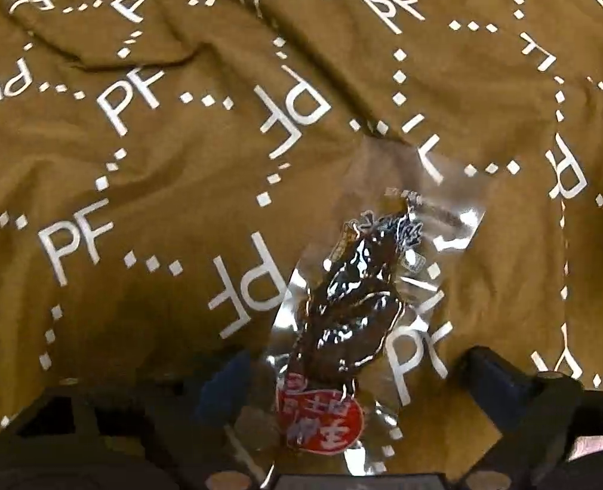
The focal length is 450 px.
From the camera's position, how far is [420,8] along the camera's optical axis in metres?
0.172

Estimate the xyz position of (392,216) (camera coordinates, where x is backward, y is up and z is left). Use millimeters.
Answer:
(-150, 10, -31)

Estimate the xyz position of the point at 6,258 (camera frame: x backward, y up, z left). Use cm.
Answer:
(-13.7, -0.5, 11.0)

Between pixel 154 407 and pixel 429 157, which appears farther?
pixel 429 157

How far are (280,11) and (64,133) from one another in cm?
10.2

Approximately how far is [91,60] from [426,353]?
182 mm

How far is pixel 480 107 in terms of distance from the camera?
16.1 cm

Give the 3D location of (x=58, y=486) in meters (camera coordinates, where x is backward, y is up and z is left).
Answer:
(-0.053, -0.036, 0.038)

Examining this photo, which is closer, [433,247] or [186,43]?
[433,247]

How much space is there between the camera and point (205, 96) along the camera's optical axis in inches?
6.56

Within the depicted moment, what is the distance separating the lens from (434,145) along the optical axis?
15.8 cm

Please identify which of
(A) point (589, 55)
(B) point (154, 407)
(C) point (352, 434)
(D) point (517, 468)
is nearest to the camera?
(D) point (517, 468)

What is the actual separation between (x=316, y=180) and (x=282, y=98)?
1.44 inches

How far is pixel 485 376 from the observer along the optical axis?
0.379 feet

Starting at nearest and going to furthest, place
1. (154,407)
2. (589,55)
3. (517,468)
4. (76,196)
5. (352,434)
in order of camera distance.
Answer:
1. (517,468)
2. (154,407)
3. (352,434)
4. (76,196)
5. (589,55)

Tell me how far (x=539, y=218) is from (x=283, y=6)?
0.441ft

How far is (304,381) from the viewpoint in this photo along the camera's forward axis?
136 millimetres

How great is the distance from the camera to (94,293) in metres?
0.146

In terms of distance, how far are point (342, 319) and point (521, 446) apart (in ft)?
0.266

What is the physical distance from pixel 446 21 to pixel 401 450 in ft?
0.578

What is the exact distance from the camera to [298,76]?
165mm

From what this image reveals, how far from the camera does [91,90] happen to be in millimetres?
170
